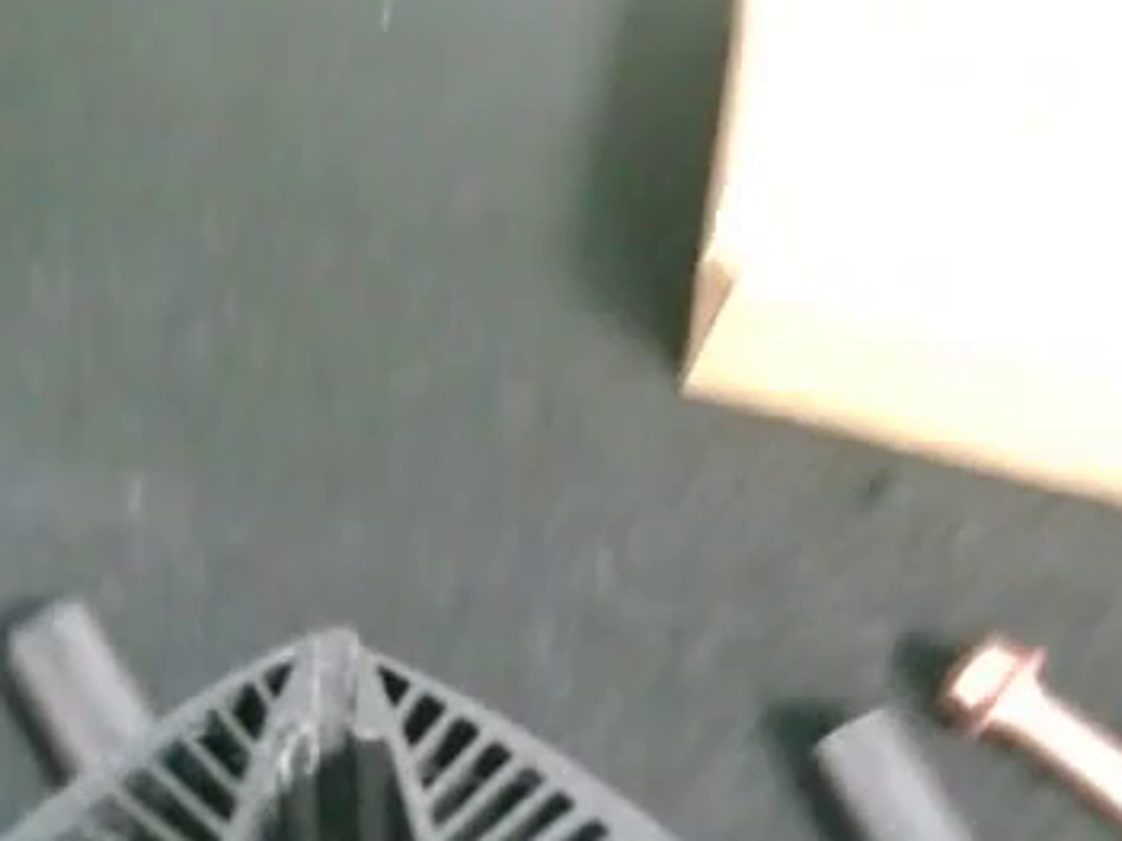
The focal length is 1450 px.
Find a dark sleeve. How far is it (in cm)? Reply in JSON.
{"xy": [71, 689], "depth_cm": 26.3}
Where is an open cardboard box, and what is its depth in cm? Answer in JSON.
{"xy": [1056, 206], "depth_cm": 37.4}
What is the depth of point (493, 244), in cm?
34.7
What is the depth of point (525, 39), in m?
0.391
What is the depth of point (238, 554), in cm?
28.6
